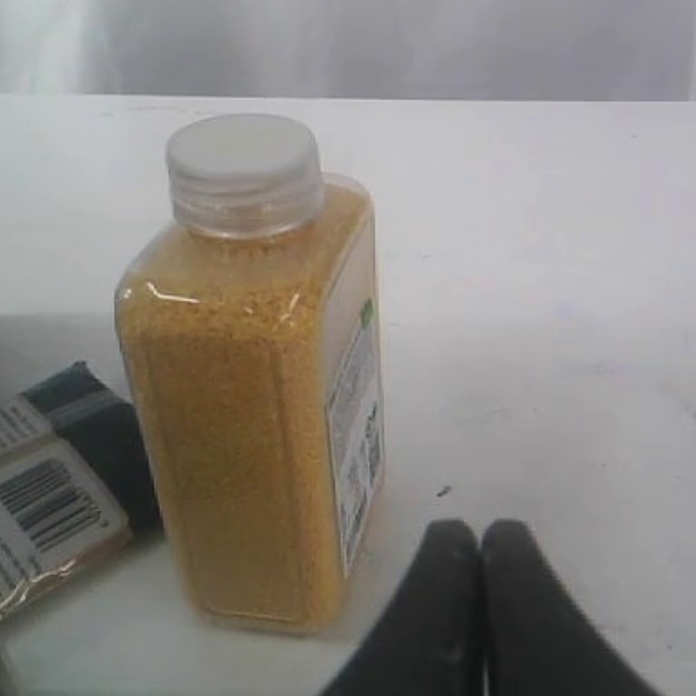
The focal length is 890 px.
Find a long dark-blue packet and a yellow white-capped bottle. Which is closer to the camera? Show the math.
Long dark-blue packet: at (31, 501), depth: about 32.2 cm
Yellow white-capped bottle: at (249, 403), depth: about 24.3 cm
Depths: 24.3 < 32.2
Closer to the camera: yellow white-capped bottle
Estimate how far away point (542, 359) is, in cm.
43.1
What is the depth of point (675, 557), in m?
0.335
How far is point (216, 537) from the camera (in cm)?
27.6
